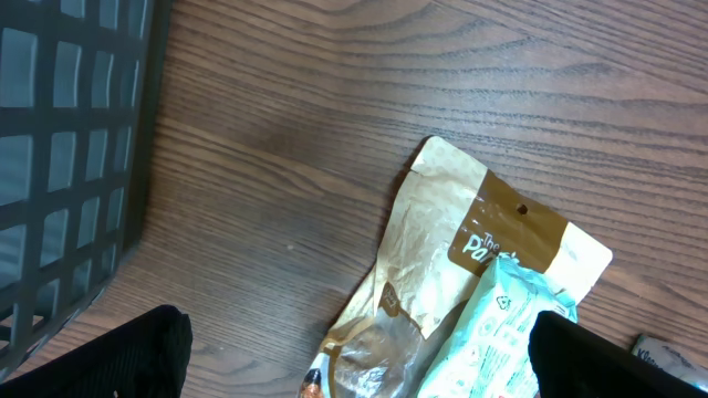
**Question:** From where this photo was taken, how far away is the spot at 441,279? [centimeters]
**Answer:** 22.0 cm

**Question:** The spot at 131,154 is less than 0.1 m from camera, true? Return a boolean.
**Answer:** false

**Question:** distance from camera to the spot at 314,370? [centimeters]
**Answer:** 24.5 cm

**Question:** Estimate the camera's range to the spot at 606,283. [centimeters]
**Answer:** 25.4 cm

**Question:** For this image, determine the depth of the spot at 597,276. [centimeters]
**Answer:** 24.9 cm

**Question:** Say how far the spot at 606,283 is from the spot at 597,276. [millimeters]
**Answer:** 12 mm

